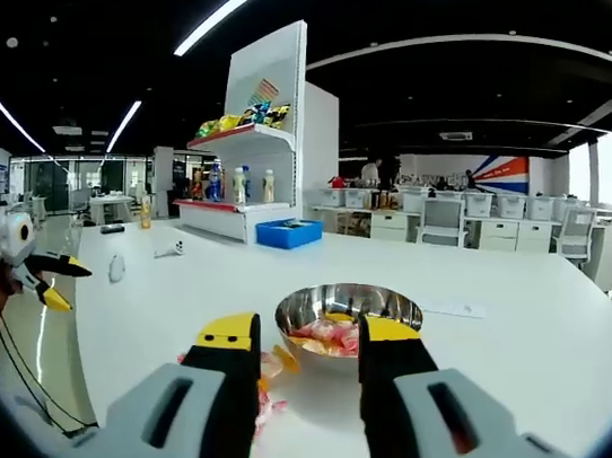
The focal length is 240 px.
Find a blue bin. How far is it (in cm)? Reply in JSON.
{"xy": [274, 235], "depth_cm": 97.7}
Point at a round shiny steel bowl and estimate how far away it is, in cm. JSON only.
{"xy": [307, 305], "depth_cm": 35.4}
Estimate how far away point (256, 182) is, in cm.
133.8
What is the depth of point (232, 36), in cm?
225.8
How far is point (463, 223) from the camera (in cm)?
194.2
